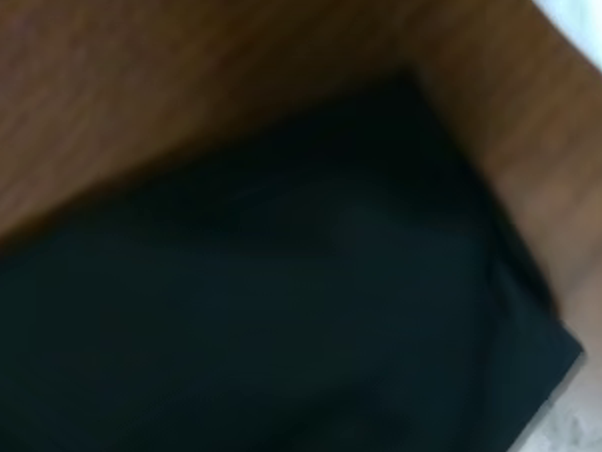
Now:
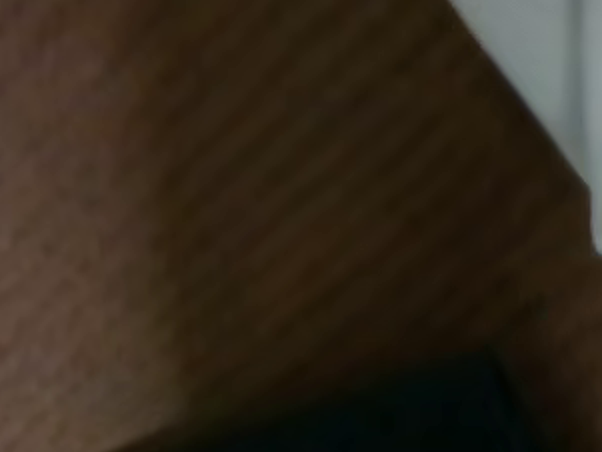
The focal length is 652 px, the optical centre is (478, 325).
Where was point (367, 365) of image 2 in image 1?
[326, 46]
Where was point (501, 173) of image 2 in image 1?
out of view
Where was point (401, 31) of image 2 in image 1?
out of view
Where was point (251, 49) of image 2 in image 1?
out of view
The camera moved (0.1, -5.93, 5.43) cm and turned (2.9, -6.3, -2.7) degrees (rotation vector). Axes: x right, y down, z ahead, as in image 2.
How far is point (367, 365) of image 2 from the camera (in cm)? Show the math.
In image 1: (326, 46)
Lens distortion: small
Corrected for the turn = (326, 46) rotated by (-2.9, 6.3, 2.7) degrees = (414, 84)
Shift in y = 84 - 365 = -281 px
Pixels from centre = 84 - 325 = -241 px
Depth = (focal length * move down - pixels from centre * move ahead) / shift = (652 * (-5.93) - (-241) * 5.43) / (-281) = (-3866.36 - (-1308.63)) / (-281) = -2557.73 / (-281) = 9.1 cm
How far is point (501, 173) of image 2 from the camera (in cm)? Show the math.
In image 1: out of view, so can't triangulate
Estimated depth ~ 8.3 cm
